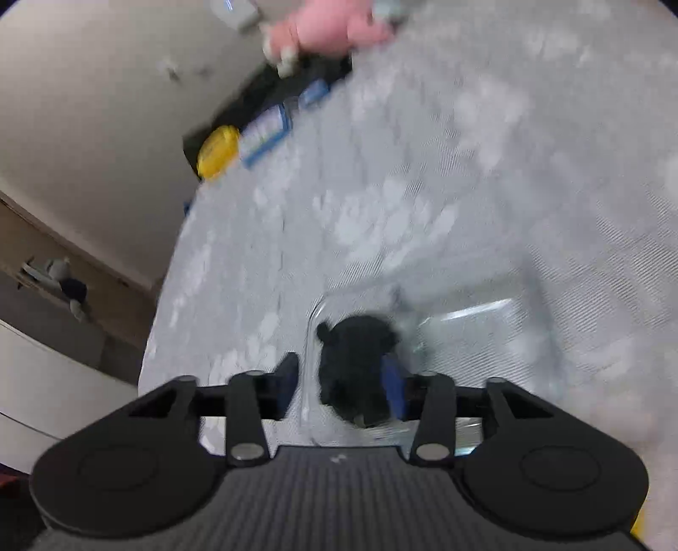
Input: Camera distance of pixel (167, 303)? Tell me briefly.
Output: Close to 61.5 cm.
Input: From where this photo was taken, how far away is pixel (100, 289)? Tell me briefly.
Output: Roughly 163.7 cm.
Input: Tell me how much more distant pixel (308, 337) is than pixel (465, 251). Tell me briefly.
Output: Close to 6.1 cm.
